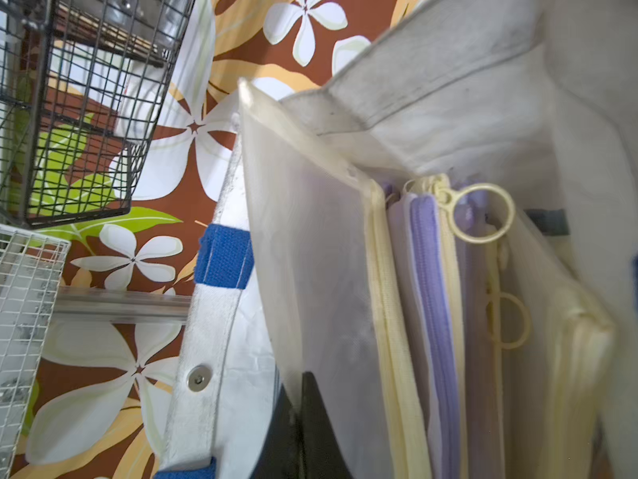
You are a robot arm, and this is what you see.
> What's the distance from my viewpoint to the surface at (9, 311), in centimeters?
Approximately 22.0 centimeters
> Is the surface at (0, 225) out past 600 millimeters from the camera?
No
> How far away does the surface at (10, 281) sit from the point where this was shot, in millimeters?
Approximately 235 millimeters
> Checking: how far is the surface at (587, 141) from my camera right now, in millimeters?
Approximately 76 millimeters
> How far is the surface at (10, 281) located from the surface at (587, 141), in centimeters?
Approximately 40.4 centimeters
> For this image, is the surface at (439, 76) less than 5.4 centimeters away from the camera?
No
